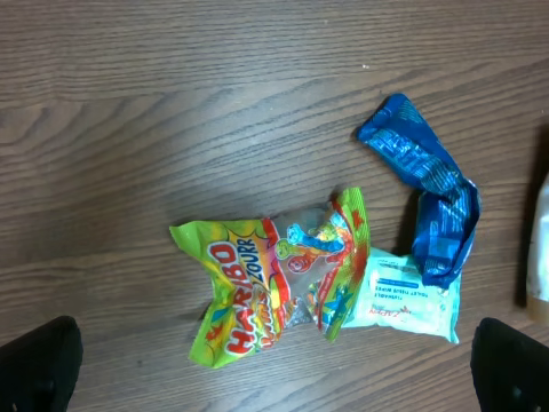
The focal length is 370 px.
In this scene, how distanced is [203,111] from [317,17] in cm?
13.1

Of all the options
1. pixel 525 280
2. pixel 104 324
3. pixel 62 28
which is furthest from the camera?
pixel 525 280

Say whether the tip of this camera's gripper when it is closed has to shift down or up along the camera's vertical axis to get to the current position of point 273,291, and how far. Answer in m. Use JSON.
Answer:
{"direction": "down", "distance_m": 0.031}

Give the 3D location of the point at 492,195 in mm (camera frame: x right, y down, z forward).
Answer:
(226, -11, 385)

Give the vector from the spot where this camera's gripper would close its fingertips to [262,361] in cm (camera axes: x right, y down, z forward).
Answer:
(-1.0, 11.5, 26.1)

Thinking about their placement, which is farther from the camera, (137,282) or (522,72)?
(522,72)

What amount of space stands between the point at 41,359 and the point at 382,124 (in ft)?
1.012

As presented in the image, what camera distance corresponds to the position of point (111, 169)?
0.308 m

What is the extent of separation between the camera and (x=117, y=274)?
31.9 cm

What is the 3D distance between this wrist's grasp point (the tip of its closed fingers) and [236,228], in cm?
20.4

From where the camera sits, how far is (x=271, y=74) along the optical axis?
0.325 metres

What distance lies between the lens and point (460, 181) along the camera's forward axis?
0.324 m

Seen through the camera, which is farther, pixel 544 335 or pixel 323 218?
pixel 544 335

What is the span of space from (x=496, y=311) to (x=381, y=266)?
176 millimetres

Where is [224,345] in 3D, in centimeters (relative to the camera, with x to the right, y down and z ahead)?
(-4.1, 11.5, 30.7)

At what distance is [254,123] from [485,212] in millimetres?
257

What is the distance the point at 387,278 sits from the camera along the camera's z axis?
33.4cm

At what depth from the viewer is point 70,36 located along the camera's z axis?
290 millimetres

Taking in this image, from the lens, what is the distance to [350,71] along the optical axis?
0.339 metres

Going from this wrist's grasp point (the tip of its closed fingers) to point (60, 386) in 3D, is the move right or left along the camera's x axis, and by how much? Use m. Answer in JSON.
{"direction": "left", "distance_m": 0.049}

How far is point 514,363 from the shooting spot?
0.074 m

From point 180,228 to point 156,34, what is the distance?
16.0cm

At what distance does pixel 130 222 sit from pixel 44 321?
11.1cm

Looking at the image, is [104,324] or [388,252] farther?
[388,252]

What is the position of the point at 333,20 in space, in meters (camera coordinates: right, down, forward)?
(0.052, -0.165, 0.330)

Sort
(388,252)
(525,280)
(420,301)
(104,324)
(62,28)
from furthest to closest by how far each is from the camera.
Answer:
(525,280) > (388,252) > (420,301) > (104,324) > (62,28)

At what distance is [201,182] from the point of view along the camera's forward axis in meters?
0.324
